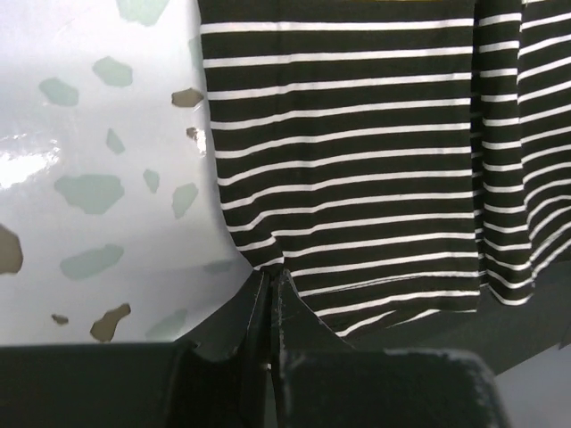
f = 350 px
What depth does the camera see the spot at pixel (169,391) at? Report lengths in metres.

0.032 metres

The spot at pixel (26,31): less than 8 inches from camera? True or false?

True

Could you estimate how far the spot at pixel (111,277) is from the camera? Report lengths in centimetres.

13.0 centimetres

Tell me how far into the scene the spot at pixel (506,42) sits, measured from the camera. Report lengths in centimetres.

13.6 centimetres

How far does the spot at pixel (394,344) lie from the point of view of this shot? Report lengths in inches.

8.6 inches

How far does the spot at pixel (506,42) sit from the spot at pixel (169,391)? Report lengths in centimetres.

16.6 centimetres

